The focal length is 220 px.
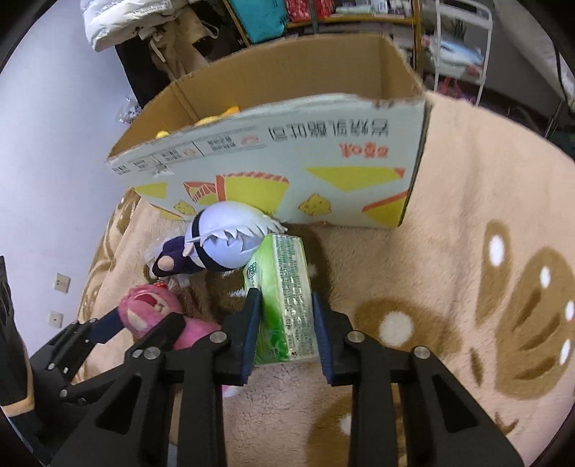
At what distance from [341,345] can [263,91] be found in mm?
249

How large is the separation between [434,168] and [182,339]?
0.26m

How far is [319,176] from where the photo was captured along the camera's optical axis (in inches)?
4.91

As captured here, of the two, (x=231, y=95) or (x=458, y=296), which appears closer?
(x=458, y=296)

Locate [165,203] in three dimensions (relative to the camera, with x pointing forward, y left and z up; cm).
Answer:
(19.6, 12.0, 3.5)

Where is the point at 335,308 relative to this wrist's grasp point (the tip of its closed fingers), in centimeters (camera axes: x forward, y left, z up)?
(3.0, -3.6, -1.6)

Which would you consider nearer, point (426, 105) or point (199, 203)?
point (426, 105)

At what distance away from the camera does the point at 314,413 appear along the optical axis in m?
0.13

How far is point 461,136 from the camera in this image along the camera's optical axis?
18.0cm

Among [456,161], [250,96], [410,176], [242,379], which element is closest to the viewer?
[242,379]

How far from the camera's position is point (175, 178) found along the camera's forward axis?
0.495 ft

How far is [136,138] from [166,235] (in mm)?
117

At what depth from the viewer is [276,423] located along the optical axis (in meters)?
0.14

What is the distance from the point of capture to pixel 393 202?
0.430 ft

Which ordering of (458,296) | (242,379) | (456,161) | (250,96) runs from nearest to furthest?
(242,379), (458,296), (456,161), (250,96)

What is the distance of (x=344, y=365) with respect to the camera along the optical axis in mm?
66

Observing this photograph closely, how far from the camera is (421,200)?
0.17 meters

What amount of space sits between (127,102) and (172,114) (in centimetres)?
96.8

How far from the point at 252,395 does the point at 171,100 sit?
0.33 m

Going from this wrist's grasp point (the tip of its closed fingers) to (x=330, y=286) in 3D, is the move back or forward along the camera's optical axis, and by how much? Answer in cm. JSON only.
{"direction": "forward", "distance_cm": 3.6}

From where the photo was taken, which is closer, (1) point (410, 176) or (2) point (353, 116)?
(2) point (353, 116)

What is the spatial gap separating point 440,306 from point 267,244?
0.451 feet

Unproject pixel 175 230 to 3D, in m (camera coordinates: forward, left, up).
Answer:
(0.231, 0.126, 0.009)

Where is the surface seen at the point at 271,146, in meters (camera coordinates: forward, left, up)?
(0.108, 0.007, 0.047)

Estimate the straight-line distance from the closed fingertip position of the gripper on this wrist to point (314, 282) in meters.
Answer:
0.05

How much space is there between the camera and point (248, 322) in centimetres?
8.8

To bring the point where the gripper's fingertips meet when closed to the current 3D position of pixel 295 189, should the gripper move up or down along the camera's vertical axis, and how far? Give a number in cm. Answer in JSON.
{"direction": "up", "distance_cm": 6.8}
